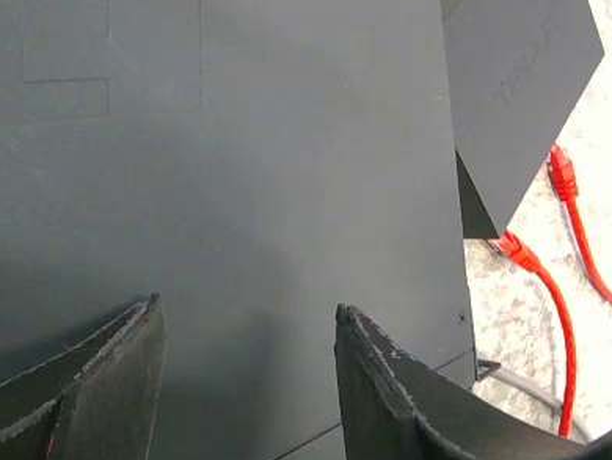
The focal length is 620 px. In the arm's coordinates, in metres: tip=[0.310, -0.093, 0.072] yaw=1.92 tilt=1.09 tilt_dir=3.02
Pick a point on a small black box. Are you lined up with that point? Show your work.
Small black box: pixel (523, 46)
Where the gripper would land if lowered straight down: (205, 310)
Error right in the picture ≈ 0.192 m
Error up in the picture ≈ 0.119 m
Picture right, in the arm's axes = (cos(yaw), sin(yaw)) = (cos(1.92), sin(1.92)) = (-0.342, 0.940)
Picture up, in the arm's axes = (-sin(yaw), cos(yaw)) = (-0.940, -0.342)
Move = error right · picture right + error up · picture up = 0.192 · (-0.342, 0.940) + 0.119 · (-0.940, -0.342) = (-0.178, 0.140) m
Goal = tip + move = (0.310, -0.093) + (-0.178, 0.140) = (0.132, 0.047) m
Distance to move = √((-0.178)² + 0.140²) = 0.226 m
Lined up (within 0.02 m)? 0.226 ≥ 0.02, so no
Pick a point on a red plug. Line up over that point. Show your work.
Red plug: pixel (559, 167)
Where the gripper would land if lowered straight down: (205, 310)
Error right in the picture ≈ 0.271 m
Error up in the picture ≈ 0.070 m
Picture right, in the arm's axes = (cos(yaw), sin(yaw)) = (cos(1.92), sin(1.92)) = (-0.342, 0.940)
Picture up, in the arm's axes = (-sin(yaw), cos(yaw)) = (-0.940, -0.342)
Move = error right · picture right + error up · picture up = 0.271 · (-0.342, 0.940) + 0.070 · (-0.940, -0.342) = (-0.158, 0.231) m
Goal = tip + move = (0.310, -0.093) + (-0.158, 0.231) = (0.152, 0.138) m
Distance to move = √((-0.158)² + 0.231²) = 0.280 m
Already lined up (within 0.02 m)? 0.280 ≥ 0.02, so no
